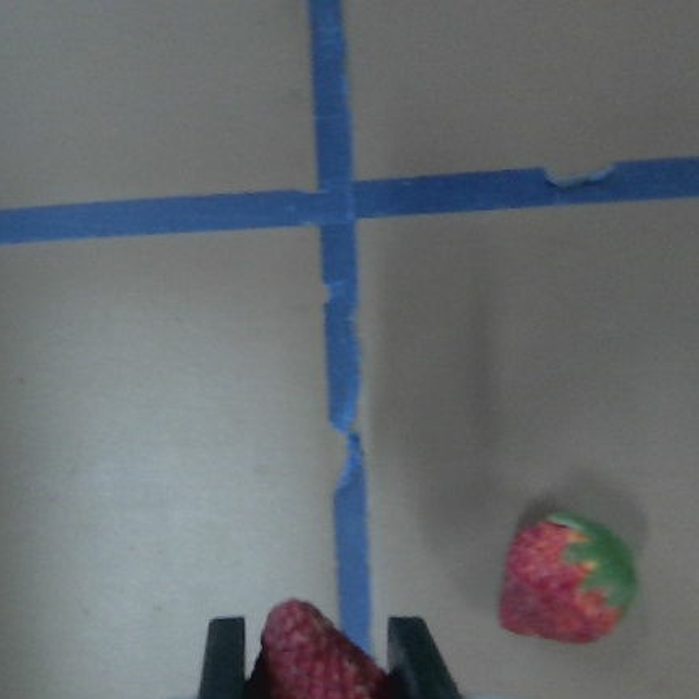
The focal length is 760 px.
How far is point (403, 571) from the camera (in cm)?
21.8
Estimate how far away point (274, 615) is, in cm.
15.7
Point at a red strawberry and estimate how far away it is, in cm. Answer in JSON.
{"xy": [571, 585], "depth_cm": 18.3}
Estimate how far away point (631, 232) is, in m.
0.192
